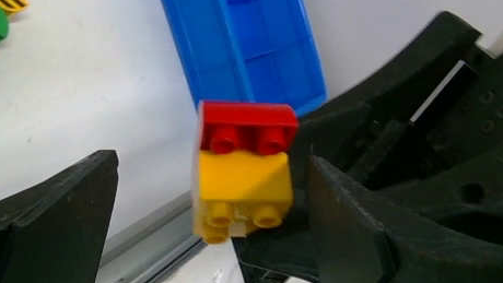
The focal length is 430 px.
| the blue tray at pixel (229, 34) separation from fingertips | 12.8 inches |
